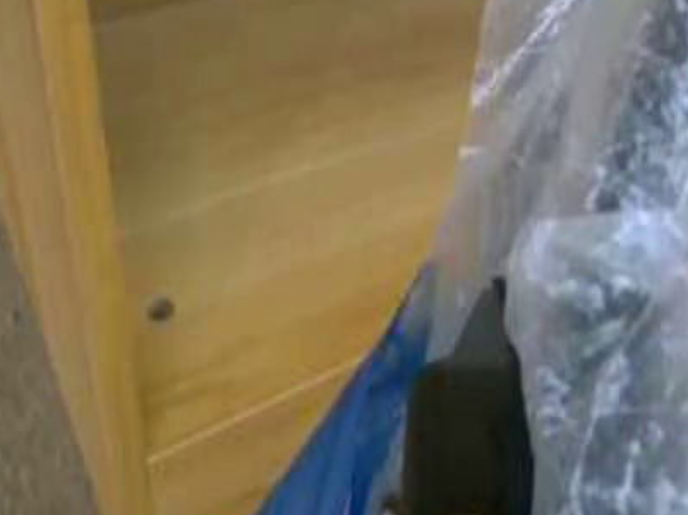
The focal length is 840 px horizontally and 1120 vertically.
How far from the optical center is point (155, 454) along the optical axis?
0.416 m

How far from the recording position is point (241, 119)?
1.874ft

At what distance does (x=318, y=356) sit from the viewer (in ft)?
1.490

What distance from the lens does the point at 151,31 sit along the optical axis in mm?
622

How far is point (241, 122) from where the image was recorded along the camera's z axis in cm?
56.9

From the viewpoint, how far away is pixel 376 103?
59.1 centimetres

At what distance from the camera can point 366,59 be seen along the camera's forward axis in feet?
2.041

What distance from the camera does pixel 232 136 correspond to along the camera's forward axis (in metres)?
0.558

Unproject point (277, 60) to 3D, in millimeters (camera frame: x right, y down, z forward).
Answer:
(-45, -102, 611)

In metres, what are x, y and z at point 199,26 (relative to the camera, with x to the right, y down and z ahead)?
(-0.100, -0.122, 0.630)

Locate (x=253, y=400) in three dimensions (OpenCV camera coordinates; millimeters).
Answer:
(-45, 56, 435)

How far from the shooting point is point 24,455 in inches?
21.68
